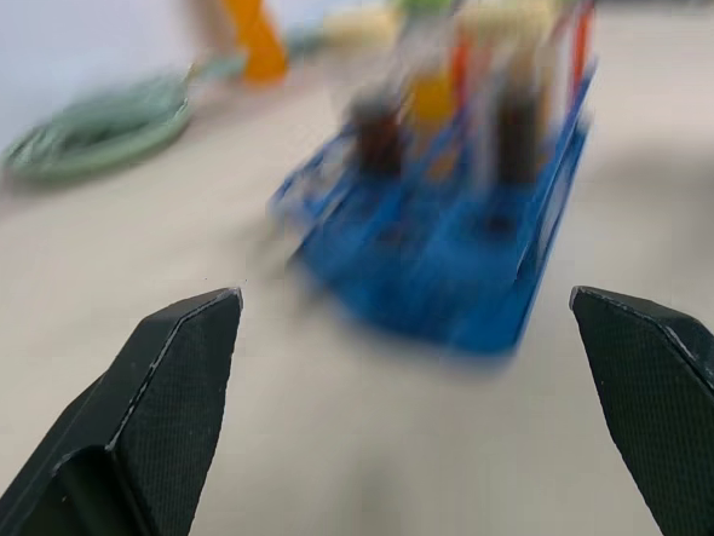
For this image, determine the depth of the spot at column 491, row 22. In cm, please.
~21.7 centimetres
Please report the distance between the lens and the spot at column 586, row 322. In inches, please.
~3.8 inches
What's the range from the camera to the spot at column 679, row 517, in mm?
~69 millimetres
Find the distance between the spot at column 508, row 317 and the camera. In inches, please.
~7.9 inches
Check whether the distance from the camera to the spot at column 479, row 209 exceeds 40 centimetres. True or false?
False
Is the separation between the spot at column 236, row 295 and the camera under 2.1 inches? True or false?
False
